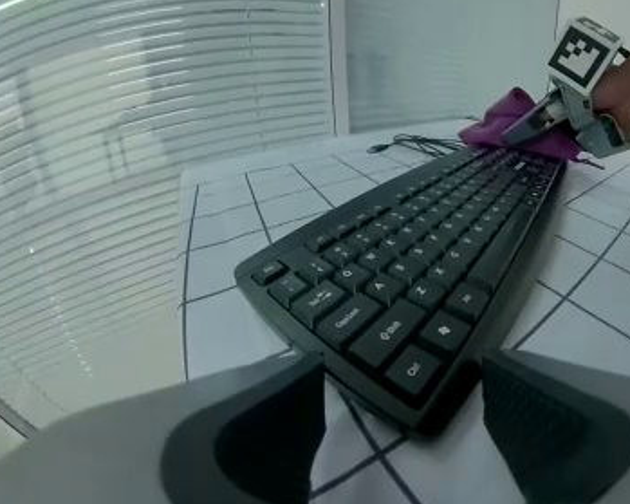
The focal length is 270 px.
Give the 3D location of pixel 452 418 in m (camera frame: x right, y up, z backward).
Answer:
(0.049, -0.069, -0.092)

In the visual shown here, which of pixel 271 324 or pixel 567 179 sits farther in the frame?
pixel 567 179

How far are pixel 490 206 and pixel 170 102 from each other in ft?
1.716

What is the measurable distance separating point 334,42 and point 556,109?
43.9cm

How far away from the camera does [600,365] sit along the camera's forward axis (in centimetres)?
8.3

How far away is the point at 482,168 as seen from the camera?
25.2 centimetres

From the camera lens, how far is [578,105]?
17.0 cm

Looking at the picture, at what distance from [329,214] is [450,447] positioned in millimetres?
166

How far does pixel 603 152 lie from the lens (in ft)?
0.600

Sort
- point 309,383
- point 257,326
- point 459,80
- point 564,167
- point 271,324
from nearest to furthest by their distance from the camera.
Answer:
1. point 309,383
2. point 271,324
3. point 257,326
4. point 564,167
5. point 459,80

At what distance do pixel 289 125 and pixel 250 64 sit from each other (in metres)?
0.140

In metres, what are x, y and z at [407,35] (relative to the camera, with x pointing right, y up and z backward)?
(0.186, 0.523, -0.509)

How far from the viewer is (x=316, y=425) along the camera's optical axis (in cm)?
9.0

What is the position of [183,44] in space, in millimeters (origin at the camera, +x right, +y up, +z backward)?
(-250, 335, -398)

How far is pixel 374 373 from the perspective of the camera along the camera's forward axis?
103 mm

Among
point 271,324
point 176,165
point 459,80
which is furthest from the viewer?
point 459,80

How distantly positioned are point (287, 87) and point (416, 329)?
0.531 metres

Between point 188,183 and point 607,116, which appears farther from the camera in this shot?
point 188,183

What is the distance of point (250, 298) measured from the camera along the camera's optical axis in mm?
153

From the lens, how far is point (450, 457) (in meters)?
0.082

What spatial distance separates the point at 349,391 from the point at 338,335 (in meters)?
0.024

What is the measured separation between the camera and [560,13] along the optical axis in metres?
0.542

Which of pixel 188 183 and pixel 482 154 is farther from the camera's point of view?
pixel 188 183
